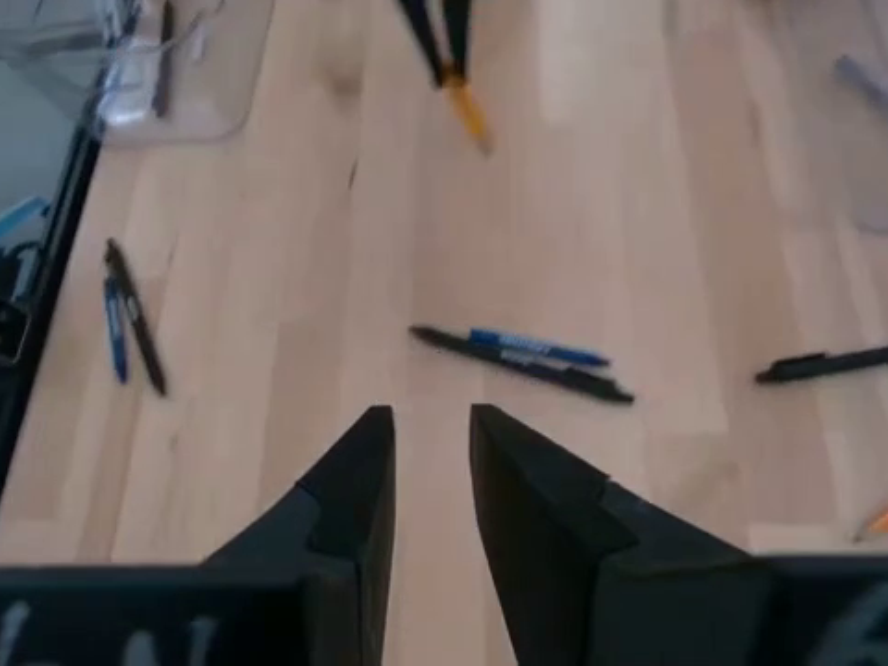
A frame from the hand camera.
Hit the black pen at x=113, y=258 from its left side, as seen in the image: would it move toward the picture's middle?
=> Yes
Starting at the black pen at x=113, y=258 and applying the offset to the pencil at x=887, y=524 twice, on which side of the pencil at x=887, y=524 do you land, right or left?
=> Right
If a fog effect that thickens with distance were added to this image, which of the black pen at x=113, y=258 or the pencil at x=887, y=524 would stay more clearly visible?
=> The pencil
